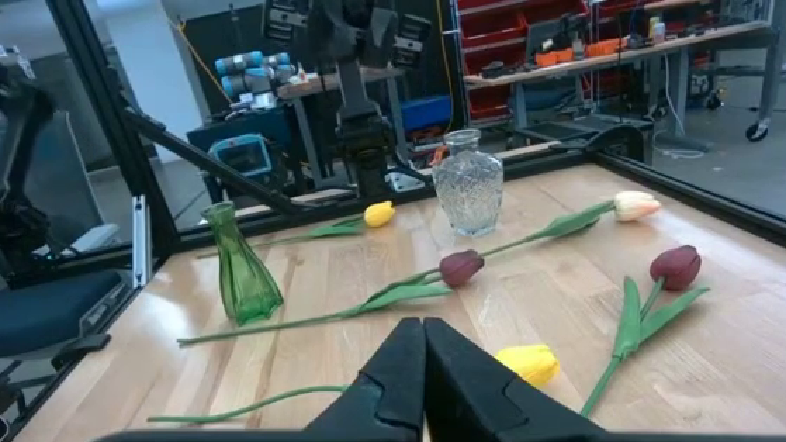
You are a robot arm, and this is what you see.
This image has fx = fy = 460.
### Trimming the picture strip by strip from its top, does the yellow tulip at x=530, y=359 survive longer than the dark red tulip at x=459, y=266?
yes

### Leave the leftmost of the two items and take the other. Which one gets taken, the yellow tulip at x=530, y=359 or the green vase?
the yellow tulip

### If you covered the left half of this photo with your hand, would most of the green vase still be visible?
no

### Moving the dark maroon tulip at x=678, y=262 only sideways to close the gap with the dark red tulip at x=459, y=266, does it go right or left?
left

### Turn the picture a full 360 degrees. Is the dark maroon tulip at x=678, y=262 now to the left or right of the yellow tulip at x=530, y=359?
right

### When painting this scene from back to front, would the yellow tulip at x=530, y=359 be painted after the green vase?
yes

